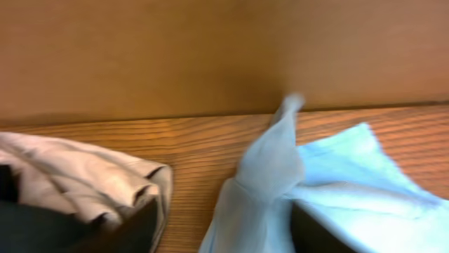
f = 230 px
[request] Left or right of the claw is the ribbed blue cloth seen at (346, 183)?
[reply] Right
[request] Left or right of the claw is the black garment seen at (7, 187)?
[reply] Left
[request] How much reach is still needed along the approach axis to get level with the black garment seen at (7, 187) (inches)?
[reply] 2.8 in
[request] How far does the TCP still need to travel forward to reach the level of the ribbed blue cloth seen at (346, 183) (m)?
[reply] 0.108 m
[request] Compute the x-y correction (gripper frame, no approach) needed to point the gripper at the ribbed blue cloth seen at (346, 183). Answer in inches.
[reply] 4.8 in right and 3.1 in down
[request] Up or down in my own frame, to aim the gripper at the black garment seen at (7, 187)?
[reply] Down
